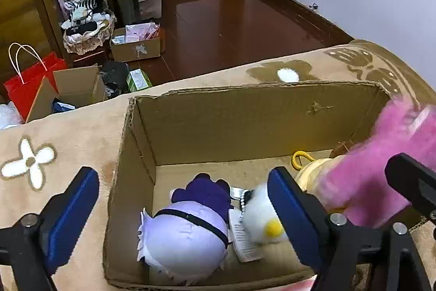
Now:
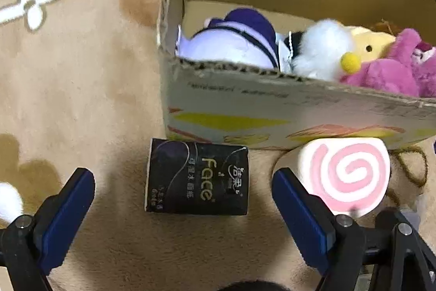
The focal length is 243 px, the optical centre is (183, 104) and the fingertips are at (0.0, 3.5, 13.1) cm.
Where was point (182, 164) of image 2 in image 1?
out of view
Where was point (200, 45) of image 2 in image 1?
[155, 232]
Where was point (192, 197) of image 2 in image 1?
out of view
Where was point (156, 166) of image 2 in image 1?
out of view
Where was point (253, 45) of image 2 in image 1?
[197, 226]
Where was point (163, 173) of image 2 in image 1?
out of view
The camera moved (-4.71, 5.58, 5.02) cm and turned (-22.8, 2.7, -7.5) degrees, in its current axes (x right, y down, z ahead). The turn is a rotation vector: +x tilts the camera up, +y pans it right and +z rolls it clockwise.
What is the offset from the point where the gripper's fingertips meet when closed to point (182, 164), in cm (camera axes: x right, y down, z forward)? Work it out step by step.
Match in image 1: out of view, so can't triangulate
Depth ≈ 14.3 cm
Right of the camera = (x - centre x) * depth / focal length = (182 - 183) * 14.3 / 243 = -0.1 cm
Down from the camera = (y - centre y) * depth / focal length = (164 - 104) * 14.3 / 243 = 3.5 cm
From the fingertips = (right, down, depth) - fingertips = (-0.1, 3.5, 14.3) - (0.0, 3.5, 13.1) = (-0.1, 0.0, 1.2) cm
Between the fingers? maybe
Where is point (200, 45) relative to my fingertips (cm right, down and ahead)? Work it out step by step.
Match in image 1: (155, 232)
Lens distortion: too large to triangulate
Depth ≈ 13.9 cm
Right of the camera = (x - centre x) * depth / focal length = (200 - 183) * 13.9 / 243 = 1.0 cm
Down from the camera = (y - centre y) * depth / focal length = (45 - 104) * 13.9 / 243 = -3.4 cm
From the fingertips = (right, down, depth) - fingertips = (1.0, -3.4, 13.9) - (0.0, 3.5, 13.1) = (1.0, -6.9, 0.8) cm
Between the fingers? no
